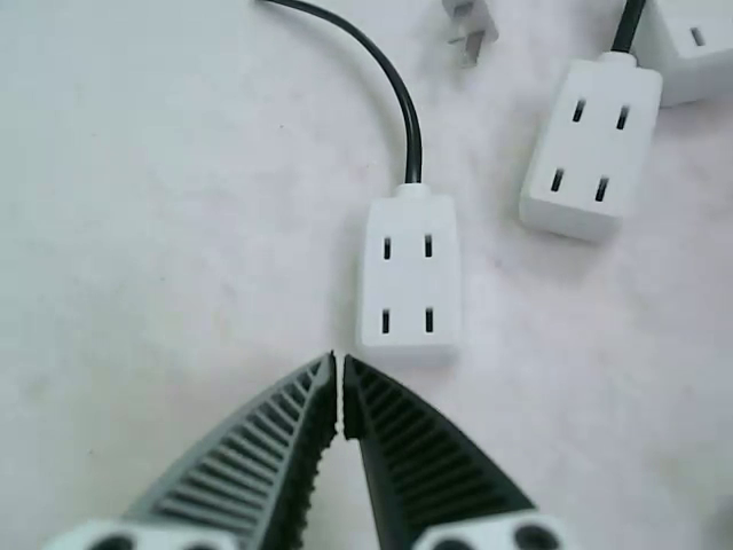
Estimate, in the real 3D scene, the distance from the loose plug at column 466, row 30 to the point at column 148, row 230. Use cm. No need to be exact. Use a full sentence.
distance from the loose plug at column 466, row 30 to the point at column 148, row 230 is roughly 14 cm
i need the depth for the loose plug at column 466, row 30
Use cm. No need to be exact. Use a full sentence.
Seen from the camera, the loose plug at column 466, row 30 lies at a depth of 18 cm.
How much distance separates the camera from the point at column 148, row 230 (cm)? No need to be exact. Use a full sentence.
Along the camera's viewing axis, the point at column 148, row 230 is 19 cm out.
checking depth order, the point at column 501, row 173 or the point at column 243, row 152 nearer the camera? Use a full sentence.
Measured from the camera, the closer of the point at column 501, row 173 and the point at column 243, row 152 is the point at column 501, row 173.
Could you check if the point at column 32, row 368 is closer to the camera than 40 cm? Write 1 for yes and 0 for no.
1
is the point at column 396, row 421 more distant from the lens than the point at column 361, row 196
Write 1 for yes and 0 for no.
0
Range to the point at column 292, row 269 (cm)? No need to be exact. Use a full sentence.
The depth of the point at column 292, row 269 is 17 cm.
